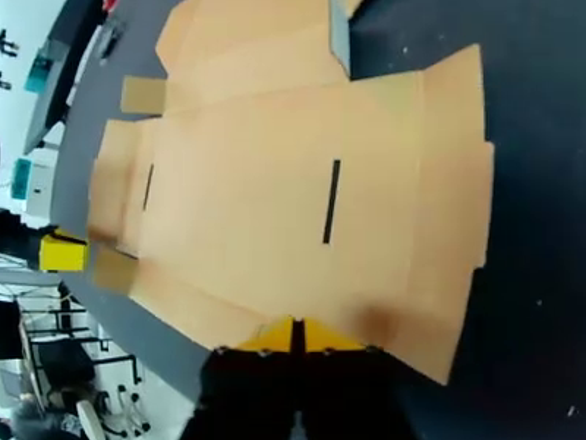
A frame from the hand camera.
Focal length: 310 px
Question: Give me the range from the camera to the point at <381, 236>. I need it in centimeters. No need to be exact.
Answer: 14

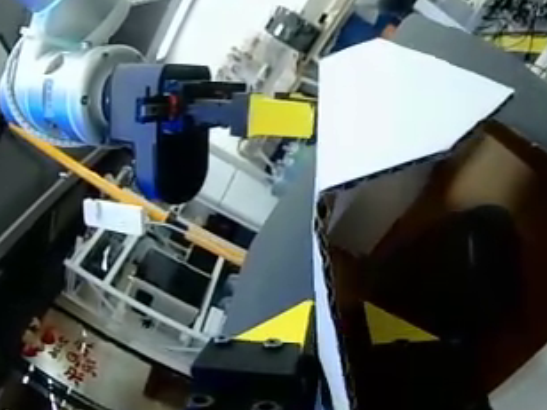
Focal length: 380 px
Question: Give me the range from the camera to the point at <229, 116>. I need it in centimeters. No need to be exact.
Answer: 22

